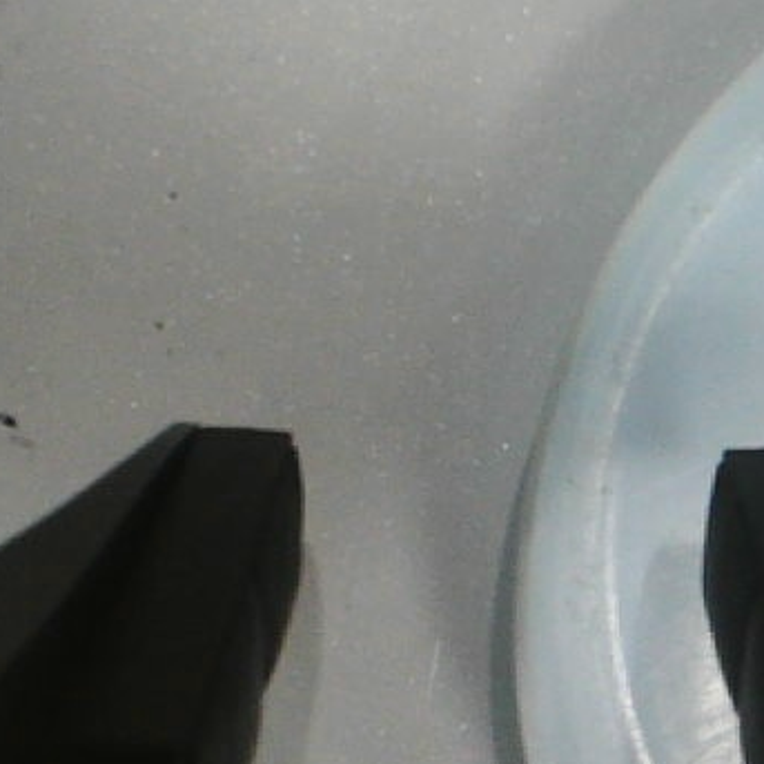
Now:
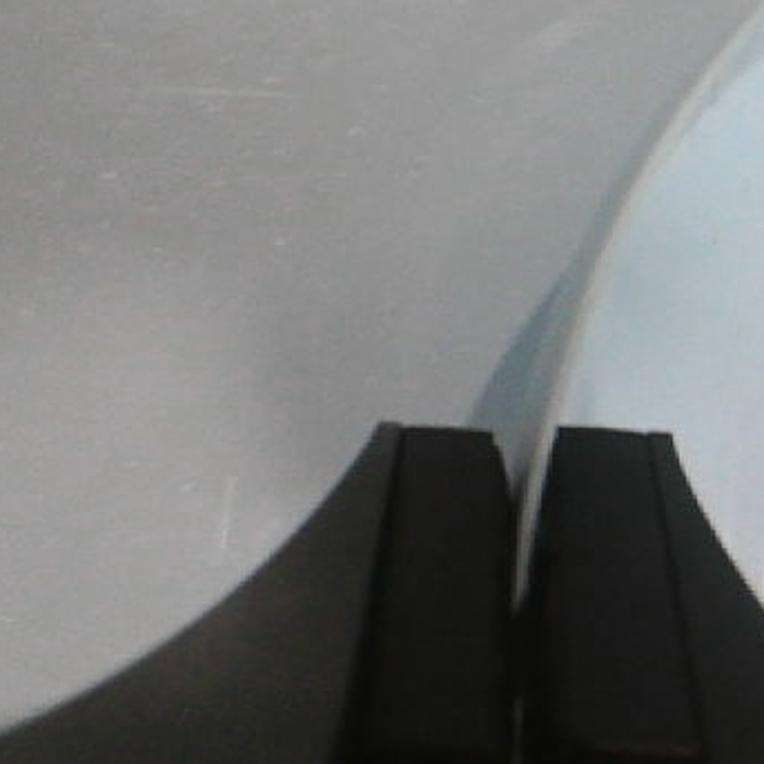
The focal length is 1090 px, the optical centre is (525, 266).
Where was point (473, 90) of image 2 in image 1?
out of view
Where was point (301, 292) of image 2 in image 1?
[616, 122]
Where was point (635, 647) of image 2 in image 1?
on the gripper
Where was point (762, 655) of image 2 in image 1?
on the gripper
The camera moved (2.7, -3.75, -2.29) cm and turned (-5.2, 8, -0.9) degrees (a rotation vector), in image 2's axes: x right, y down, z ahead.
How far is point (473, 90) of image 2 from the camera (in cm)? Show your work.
In image 1: out of view, so can't triangulate
Depth by eye ≈ 17.5 cm
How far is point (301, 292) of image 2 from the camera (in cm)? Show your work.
In image 1: (616, 122)
Lens distortion: small
With the camera's turn undone = (616, 122) rotated by (5.2, -8, 0.9) degrees = (467, 20)
Parallax in y = 20 − 292 = -272 px
Pixels from centre = 20 − 266 = -246 px
Depth = (focal length × move down − pixels from centre × move ahead) / parallax = (1090 × (-3.75) − (-246) × (-2.29)) / (-272) = (-4087.5 − 563.34) / (-272) = -4650.84 / (-272) = 17.1 cm
